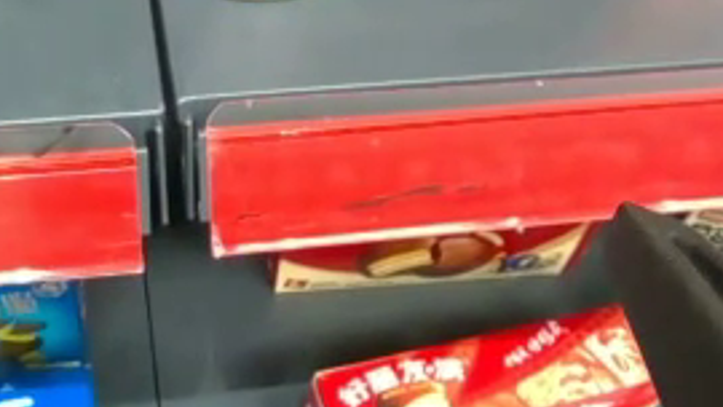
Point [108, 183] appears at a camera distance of 23.7 centimetres.
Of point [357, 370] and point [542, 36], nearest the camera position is point [542, 36].
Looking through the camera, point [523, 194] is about 27.8 centimetres away.
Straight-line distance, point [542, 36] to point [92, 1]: 13.9 centimetres.
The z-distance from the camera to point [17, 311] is 49.9 centimetres.
